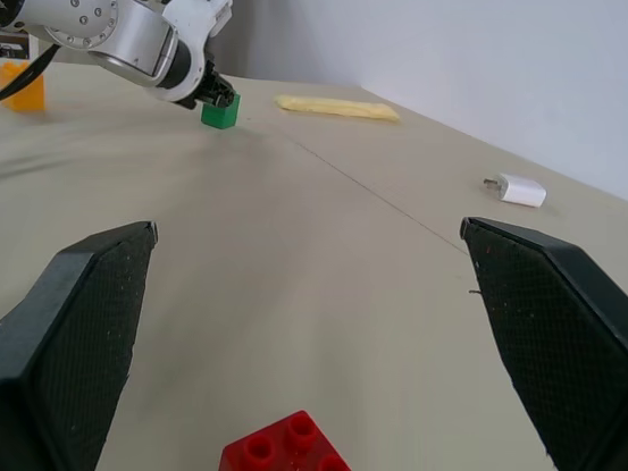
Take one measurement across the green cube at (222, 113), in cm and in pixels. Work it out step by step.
Physical span ≈ 4.5 cm
Endpoints: (201, 120), (238, 109)
Apparent span = √((238 - 201)² + (120 - 109)²) = 39 px
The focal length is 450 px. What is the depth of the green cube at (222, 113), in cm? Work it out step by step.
Depth = focal length × physical span / apparent span = 450 × 4.5 / 39 = 51.9 cm
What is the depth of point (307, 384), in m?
0.202
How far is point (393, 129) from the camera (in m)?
0.684
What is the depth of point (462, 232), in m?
0.105
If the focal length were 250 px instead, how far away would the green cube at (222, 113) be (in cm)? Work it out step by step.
Depth = focal length × physical span / apparent span = 250 × 4.5 / 39 = 28.8 cm
